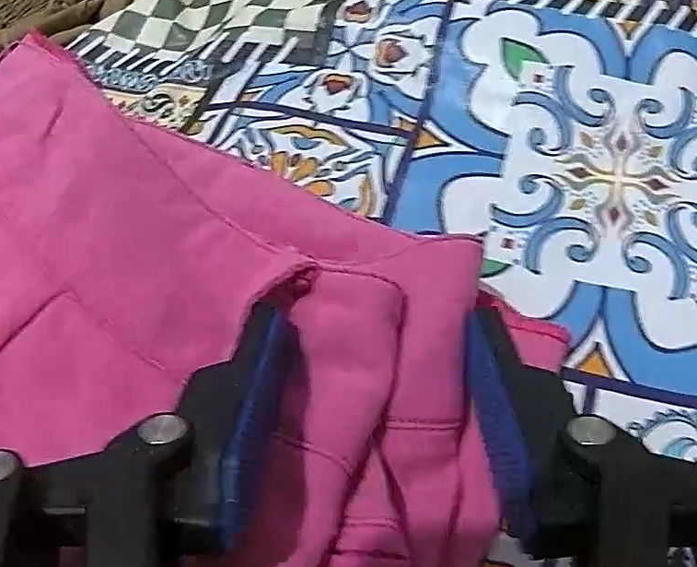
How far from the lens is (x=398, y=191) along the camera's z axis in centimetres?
17.2

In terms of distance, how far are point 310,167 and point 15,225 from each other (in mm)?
94

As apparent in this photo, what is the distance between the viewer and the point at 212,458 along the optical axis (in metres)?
0.079

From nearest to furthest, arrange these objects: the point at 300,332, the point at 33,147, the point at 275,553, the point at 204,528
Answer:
the point at 204,528, the point at 275,553, the point at 300,332, the point at 33,147

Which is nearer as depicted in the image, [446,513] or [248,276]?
[446,513]

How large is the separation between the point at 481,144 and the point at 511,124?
0.49 inches

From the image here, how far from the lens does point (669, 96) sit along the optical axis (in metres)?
0.161

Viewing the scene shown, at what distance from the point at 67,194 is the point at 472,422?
0.384 ft

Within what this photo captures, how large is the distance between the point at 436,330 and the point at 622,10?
0.146 meters

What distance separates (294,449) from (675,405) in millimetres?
99

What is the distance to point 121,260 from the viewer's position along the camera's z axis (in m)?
0.131

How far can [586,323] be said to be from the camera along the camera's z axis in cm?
14.7

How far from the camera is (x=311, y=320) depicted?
0.120 metres

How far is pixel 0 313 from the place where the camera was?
0.411ft

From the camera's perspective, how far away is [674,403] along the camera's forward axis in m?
0.131

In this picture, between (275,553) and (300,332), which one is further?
(300,332)

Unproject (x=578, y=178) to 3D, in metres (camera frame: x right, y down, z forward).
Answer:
(0.072, -0.031, 0.165)

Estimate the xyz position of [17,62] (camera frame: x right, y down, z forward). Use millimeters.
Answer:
(-122, -75, 171)

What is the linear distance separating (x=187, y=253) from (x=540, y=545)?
0.099 meters

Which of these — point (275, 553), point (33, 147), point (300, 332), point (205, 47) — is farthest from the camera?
point (205, 47)

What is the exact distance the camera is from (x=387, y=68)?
192mm

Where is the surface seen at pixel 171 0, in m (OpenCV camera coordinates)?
(-0.088, -0.134, 0.243)

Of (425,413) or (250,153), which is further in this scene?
(250,153)
